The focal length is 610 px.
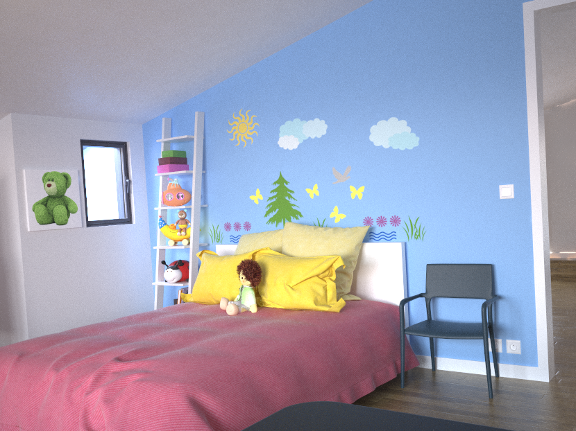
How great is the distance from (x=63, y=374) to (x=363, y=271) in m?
2.05

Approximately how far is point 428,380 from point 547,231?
3.61 ft

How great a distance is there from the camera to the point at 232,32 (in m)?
3.92

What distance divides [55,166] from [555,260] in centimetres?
751

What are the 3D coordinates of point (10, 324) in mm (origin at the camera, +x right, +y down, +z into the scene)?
(-2029, 798, 4422)

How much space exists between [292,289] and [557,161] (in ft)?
24.0

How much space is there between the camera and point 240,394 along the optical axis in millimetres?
2462

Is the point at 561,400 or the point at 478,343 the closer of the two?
the point at 561,400

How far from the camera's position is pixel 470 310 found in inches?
147

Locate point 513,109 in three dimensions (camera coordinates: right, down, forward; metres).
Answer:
(1.28, -0.60, 3.53)

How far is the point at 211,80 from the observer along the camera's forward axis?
4.66 meters

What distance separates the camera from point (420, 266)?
12.8 ft

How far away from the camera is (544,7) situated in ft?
11.2

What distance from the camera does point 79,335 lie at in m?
3.26

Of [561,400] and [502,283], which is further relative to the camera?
[502,283]

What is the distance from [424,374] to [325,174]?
4.83 ft

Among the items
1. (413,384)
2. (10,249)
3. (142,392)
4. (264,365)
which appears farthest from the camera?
(10,249)

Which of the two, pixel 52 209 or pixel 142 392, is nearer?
pixel 142 392

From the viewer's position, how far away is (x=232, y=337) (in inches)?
115

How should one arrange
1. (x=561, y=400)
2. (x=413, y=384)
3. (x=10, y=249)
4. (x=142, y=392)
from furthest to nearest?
(x=10, y=249) → (x=413, y=384) → (x=561, y=400) → (x=142, y=392)

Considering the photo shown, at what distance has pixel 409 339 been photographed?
13.0ft

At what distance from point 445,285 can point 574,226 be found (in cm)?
662

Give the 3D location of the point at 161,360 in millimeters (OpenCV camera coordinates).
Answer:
(-536, 615, 2575)
